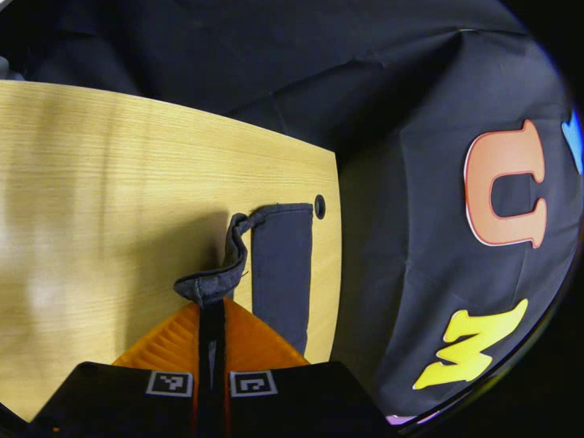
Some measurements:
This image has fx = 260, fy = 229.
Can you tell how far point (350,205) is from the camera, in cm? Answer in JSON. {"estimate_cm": 69.1}
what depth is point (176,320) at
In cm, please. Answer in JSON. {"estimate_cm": 11.3}
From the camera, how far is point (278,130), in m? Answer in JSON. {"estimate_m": 0.771}
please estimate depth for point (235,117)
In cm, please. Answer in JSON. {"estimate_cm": 74.2}
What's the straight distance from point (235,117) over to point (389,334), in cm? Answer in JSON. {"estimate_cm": 89.3}
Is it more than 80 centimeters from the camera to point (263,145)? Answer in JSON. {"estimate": false}
